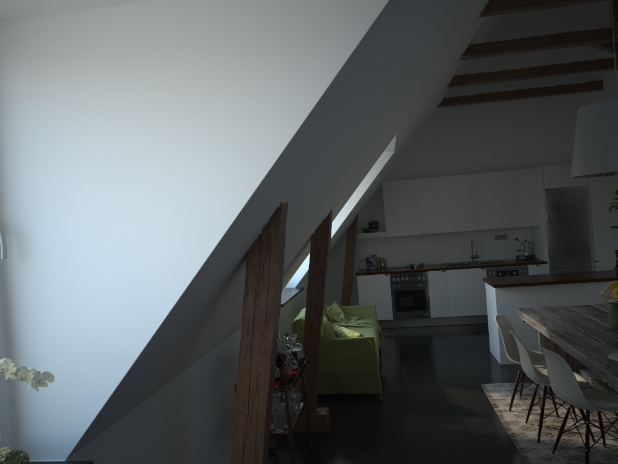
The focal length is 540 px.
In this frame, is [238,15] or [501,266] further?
[501,266]

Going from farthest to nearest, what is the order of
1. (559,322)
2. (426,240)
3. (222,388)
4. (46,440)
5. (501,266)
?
(426,240) → (501,266) → (559,322) → (222,388) → (46,440)

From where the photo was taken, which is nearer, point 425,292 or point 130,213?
point 130,213

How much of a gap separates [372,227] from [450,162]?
1.72m

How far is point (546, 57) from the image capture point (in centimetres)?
880

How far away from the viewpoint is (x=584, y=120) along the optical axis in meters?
3.90

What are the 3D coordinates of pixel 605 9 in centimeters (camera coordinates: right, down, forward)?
(420, -316, 759)

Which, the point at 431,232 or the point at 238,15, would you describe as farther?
the point at 431,232

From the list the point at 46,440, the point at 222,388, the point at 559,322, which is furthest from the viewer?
the point at 559,322

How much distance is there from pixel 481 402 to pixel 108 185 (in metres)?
4.15

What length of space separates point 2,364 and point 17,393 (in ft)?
1.43

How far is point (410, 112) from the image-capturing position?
517cm

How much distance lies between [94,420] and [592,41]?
6.10 meters

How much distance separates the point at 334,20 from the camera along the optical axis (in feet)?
5.92

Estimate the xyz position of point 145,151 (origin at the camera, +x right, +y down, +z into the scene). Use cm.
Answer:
(-58, -29, 191)

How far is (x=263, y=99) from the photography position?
1.85 meters

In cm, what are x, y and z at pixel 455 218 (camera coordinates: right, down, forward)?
(235, -22, 861)

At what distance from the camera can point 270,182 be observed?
197 centimetres

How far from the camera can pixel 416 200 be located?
28.5ft

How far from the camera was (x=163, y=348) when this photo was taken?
2225 millimetres

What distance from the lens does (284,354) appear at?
12.7 feet

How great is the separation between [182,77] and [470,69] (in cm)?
805

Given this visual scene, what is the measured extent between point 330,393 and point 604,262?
513 cm
